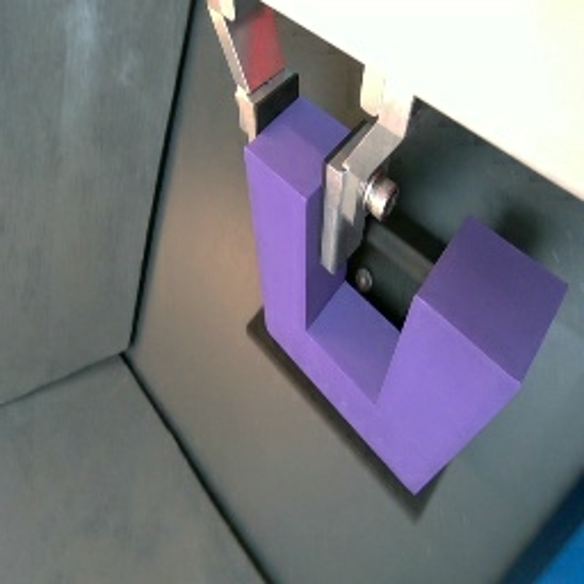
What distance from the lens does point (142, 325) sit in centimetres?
35.4

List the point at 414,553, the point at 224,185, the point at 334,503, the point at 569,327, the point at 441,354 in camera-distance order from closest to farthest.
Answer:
the point at 441,354
the point at 569,327
the point at 414,553
the point at 334,503
the point at 224,185

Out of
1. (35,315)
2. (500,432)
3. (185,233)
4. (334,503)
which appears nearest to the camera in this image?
(500,432)

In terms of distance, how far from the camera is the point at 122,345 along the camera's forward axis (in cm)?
35.8

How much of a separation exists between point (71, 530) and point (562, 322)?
0.381 metres

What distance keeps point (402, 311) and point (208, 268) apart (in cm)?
16.0

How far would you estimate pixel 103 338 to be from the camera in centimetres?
35.3

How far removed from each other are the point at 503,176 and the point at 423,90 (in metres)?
0.115

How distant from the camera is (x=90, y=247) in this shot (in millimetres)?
318

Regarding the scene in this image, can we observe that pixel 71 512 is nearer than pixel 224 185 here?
No

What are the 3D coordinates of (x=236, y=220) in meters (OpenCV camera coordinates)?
(-0.037, -0.040, 0.265)

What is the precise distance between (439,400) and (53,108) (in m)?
0.313

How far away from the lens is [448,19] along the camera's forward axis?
0.212 ft

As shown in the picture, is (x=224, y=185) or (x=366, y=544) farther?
(x=224, y=185)

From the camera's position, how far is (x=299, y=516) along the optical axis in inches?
10.22

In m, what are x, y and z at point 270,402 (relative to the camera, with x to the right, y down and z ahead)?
(-0.011, 0.062, 0.265)

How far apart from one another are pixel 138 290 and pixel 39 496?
0.558 feet

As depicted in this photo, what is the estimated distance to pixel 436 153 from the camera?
0.589 ft

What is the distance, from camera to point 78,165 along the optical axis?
0.960ft

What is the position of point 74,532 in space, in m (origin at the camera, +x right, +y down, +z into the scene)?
(-0.188, 0.161, 0.313)

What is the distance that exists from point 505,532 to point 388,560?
71 millimetres

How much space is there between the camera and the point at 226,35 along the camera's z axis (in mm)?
115
